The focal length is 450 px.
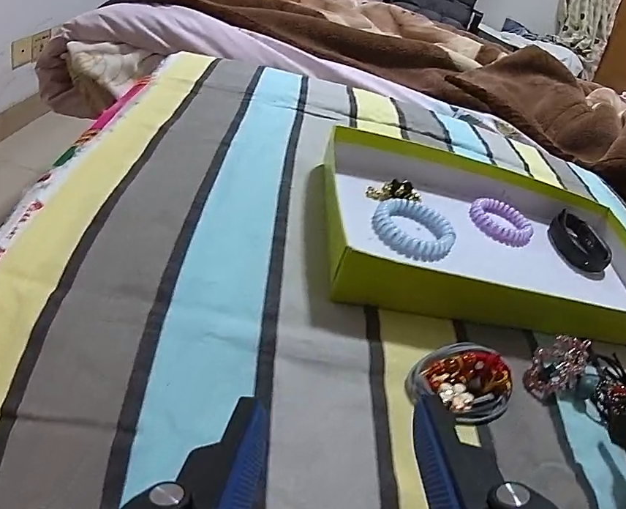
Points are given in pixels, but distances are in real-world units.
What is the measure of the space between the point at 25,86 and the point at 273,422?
1526 millimetres

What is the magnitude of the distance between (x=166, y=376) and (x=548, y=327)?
0.22 metres

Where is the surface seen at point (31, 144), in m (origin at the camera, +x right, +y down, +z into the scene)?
(-0.890, -0.364, 1.197)

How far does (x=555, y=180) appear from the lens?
1.530 feet

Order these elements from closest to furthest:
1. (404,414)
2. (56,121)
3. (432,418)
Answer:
(432,418), (404,414), (56,121)

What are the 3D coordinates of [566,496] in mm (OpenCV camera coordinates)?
(118, 111, 163)

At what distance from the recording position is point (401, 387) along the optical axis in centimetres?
19.9

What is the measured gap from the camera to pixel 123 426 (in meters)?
0.15

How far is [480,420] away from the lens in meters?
0.19

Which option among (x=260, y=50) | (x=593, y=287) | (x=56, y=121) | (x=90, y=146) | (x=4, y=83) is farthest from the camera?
(x=56, y=121)

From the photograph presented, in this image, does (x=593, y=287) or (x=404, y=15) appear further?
(x=404, y=15)

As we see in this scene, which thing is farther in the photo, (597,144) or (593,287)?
(597,144)

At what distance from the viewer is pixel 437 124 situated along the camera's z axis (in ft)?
1.54

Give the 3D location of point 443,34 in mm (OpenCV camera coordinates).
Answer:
(358, -629, 1130)

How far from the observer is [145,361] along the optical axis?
175 millimetres

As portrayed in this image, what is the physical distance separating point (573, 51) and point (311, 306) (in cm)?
270.9

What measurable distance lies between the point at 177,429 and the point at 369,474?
0.253ft

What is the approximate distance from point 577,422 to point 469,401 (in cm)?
8.1

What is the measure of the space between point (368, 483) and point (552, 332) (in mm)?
164

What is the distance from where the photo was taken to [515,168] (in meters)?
0.45

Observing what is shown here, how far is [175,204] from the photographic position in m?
0.26

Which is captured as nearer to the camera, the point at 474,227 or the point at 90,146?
the point at 90,146

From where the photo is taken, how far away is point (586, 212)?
36.8 cm
